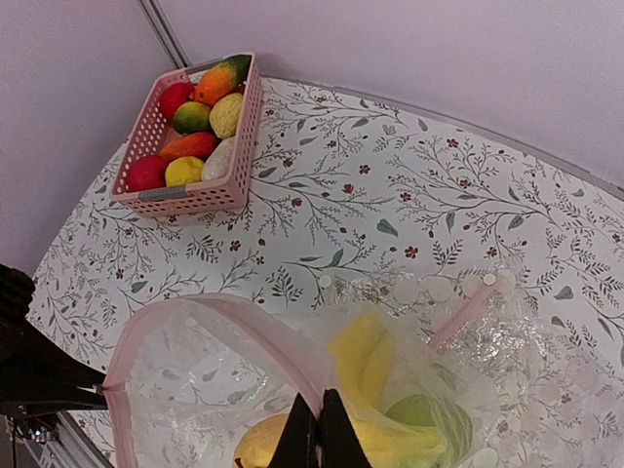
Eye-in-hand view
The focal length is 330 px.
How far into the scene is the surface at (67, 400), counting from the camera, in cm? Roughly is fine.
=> 14cm
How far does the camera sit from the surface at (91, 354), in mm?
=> 413mm
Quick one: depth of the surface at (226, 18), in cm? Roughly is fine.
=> 53cm
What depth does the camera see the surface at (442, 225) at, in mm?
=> 412mm
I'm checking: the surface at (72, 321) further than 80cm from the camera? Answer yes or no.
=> No
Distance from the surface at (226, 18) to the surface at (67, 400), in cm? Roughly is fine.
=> 65cm
